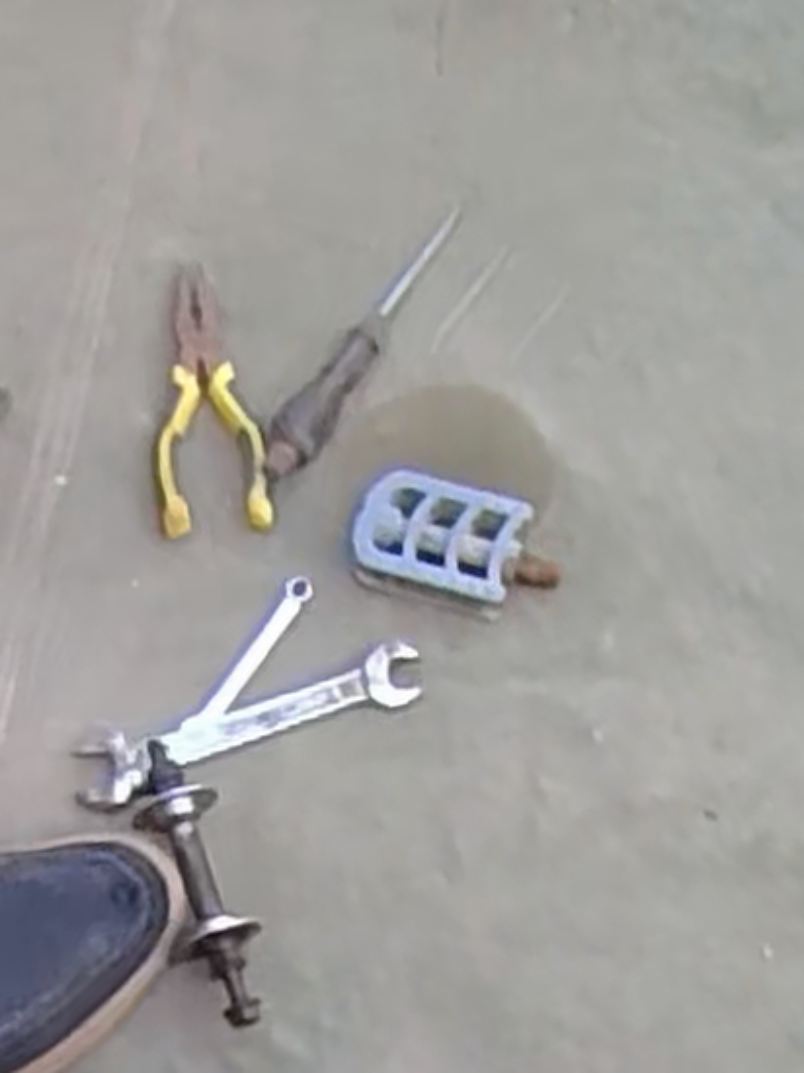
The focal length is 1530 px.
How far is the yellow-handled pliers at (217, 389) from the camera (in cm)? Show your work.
Opposite edges: (184, 265), (267, 530)
Physical span across the view ≈ 15.8 cm
Span in pixels = √((267 − 184)² + (530 − 265)²) = 278 px
Distance = focal length × physical span ÷ span in pixels = 1530 × 15.8 ÷ 278 = 87.0 cm
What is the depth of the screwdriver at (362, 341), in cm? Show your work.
Opposite edges: (458, 208), (267, 479)
Physical span across the view ≈ 19.1 cm
Span in pixels = √((458 − 267)² + (479 − 208)²) = 332 px
Distance = focal length × physical span ÷ span in pixels = 1530 × 19.1 ÷ 332 = 88.0 cm
